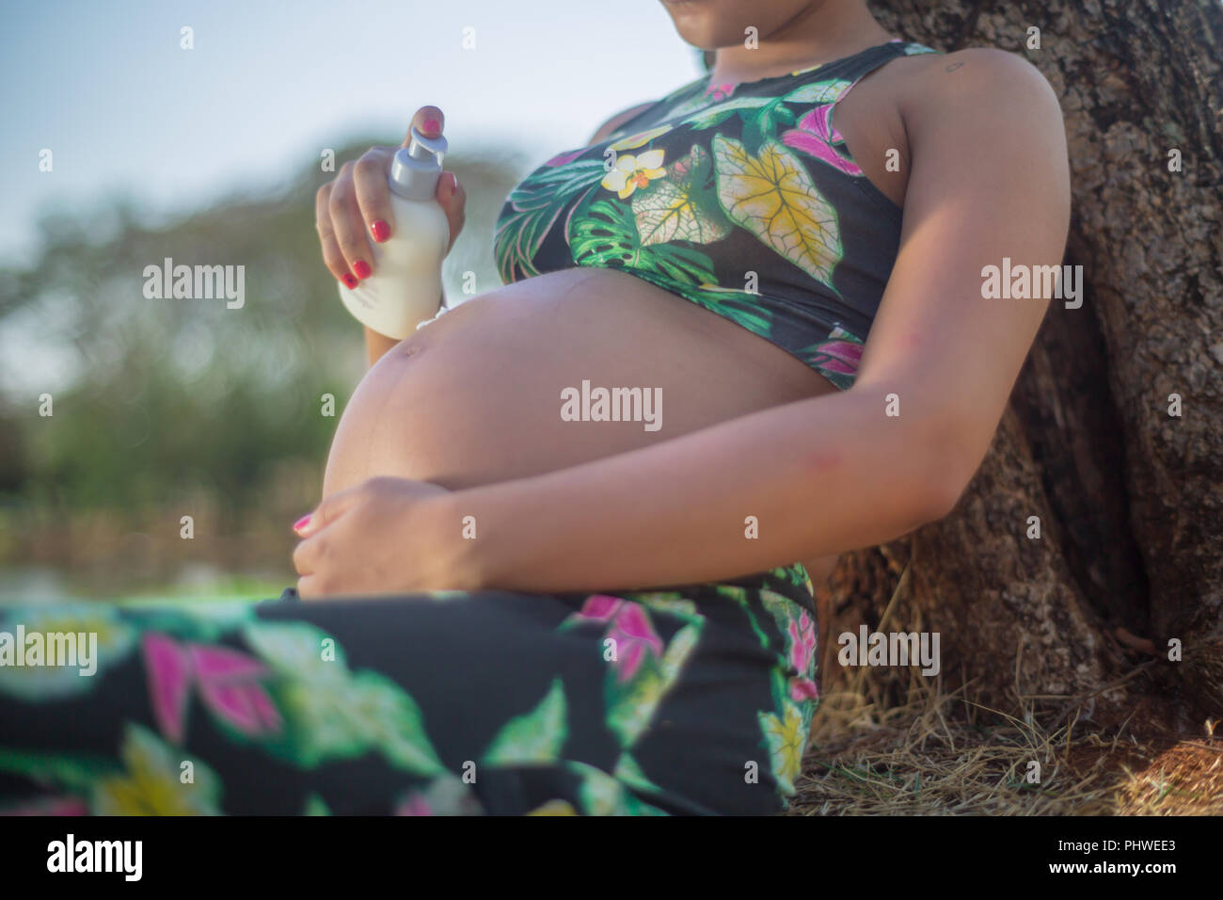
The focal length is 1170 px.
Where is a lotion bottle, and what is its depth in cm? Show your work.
Location: (406, 248)
Edge pixels: (387, 336), (431, 137)
Span in pixels = √((431 - 387)² + (336 - 137)²) = 204 px
True span ≈ 15.9 cm
Depth = focal length · true span / span in pixels = 1170 · 15.9 / 204 = 91.2 cm
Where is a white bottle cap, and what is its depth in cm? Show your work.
Location: (417, 167)
Edge pixels: (404, 199), (431, 137)
Span in pixels = √((431 - 404)² + (199 - 137)²) = 68 px
True span ≈ 5.1 cm
Depth = focal length · true span / span in pixels = 1170 · 5.1 / 68 = 87.8 cm
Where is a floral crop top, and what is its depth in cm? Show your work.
Location: (729, 210)
Edge pixels: (509, 195), (897, 220)
Span in pixels = √((897 - 509)² + (220 - 195)²) = 389 px
True span ≈ 26.6 cm
Depth = focal length · true span / span in pixels = 1170 · 26.6 / 389 = 80.0 cm
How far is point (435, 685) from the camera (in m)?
0.601
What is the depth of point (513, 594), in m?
0.643
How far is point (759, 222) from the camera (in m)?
0.786
